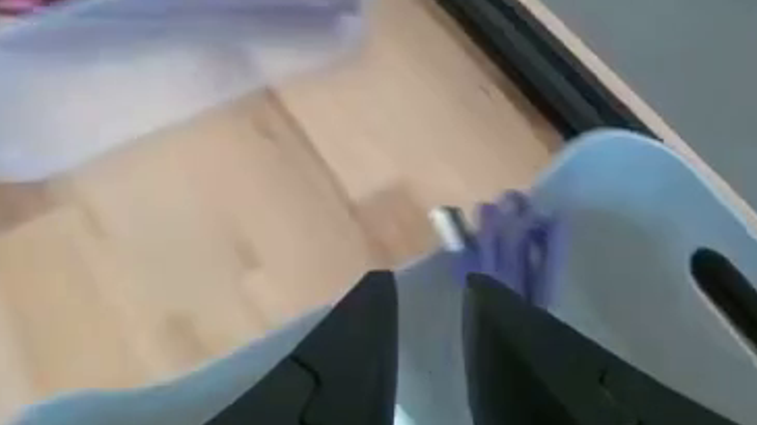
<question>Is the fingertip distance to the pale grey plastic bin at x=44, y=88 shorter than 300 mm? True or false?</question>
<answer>True.</answer>
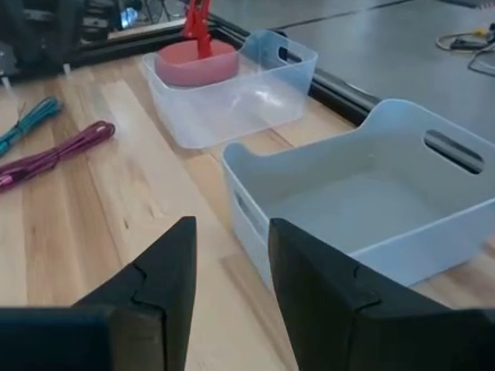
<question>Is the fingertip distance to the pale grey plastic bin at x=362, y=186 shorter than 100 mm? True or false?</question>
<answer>False.</answer>
